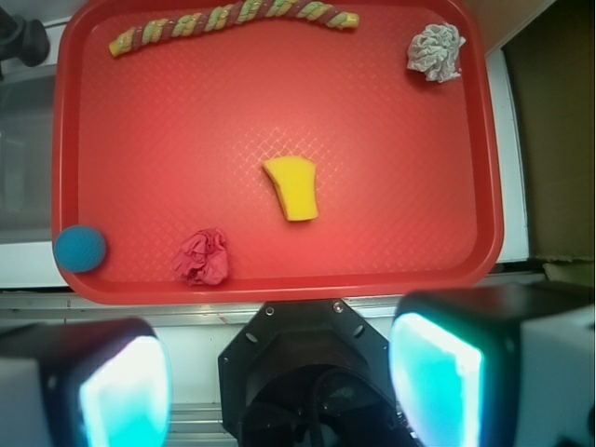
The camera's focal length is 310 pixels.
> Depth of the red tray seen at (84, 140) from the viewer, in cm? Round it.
28 centimeters or so.
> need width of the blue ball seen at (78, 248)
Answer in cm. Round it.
Looks like 4 centimeters.
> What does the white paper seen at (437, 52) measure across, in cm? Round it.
My estimate is 4 centimeters.
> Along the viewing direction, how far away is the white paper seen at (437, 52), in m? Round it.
About 0.25 meters from the camera.
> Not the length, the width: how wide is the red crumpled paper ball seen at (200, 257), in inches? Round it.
Maybe 2 inches.
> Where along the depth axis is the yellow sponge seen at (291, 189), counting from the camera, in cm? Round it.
It's 27 centimeters away.
